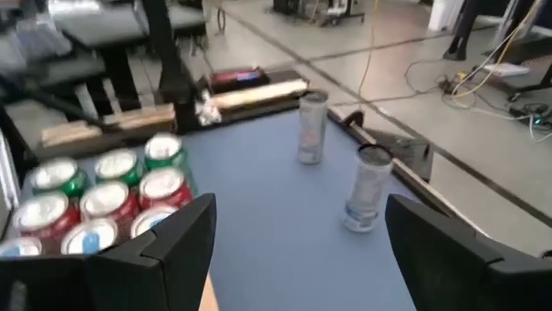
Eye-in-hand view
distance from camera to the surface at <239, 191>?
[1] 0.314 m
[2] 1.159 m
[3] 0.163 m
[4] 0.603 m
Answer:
[4] 0.603 m
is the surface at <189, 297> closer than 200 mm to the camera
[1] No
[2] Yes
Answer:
[2] Yes
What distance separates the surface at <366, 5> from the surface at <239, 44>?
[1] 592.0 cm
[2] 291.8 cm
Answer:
[2] 291.8 cm
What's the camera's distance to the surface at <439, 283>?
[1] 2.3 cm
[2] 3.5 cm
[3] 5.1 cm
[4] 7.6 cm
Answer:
[4] 7.6 cm
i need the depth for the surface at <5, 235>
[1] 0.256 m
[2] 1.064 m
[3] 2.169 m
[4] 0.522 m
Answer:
[4] 0.522 m
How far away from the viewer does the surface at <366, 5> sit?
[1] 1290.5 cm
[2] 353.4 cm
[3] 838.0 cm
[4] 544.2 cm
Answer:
[4] 544.2 cm
